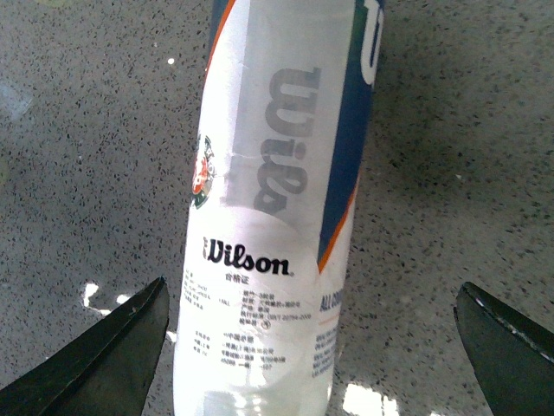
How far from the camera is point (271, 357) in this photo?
0.418ft

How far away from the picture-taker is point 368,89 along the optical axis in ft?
0.44

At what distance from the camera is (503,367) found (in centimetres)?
8.1

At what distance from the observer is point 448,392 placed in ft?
0.55

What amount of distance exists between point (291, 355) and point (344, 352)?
66 millimetres

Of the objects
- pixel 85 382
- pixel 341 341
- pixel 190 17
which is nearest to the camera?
pixel 85 382

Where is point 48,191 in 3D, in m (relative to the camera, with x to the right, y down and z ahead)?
(-0.167, -0.015, 0.248)

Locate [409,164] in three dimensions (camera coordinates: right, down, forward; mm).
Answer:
(66, -24, 172)

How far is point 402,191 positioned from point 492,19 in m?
0.09

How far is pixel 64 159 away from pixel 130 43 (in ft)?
0.31

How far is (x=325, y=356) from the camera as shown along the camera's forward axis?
140 millimetres

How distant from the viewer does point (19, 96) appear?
0.26 metres

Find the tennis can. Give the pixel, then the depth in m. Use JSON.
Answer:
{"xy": [277, 173], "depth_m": 0.122}

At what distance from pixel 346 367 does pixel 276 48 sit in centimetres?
15.8

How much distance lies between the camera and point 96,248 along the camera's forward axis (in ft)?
0.77

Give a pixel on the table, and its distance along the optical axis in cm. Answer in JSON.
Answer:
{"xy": [87, 130], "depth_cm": 23.6}

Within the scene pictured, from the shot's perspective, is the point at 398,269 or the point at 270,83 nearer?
the point at 270,83

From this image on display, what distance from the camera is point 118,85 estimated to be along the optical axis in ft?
0.75

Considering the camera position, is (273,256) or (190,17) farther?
(190,17)
